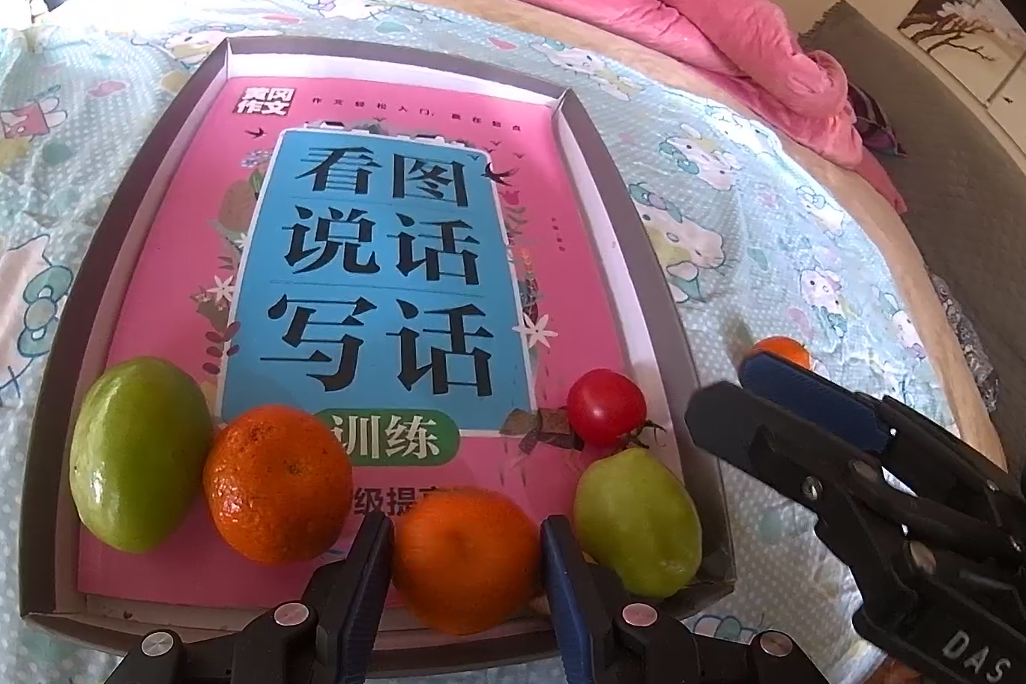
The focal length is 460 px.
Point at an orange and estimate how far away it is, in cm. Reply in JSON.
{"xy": [466, 558], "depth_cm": 9.9}
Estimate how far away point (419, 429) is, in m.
0.154
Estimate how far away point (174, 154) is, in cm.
16.2
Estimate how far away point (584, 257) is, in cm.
21.7
